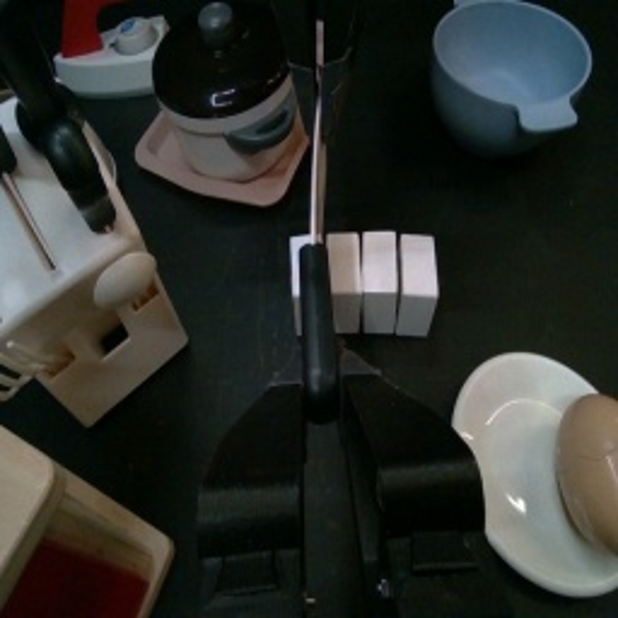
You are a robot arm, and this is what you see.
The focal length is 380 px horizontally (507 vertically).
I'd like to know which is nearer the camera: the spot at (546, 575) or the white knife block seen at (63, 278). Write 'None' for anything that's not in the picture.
the white knife block seen at (63, 278)
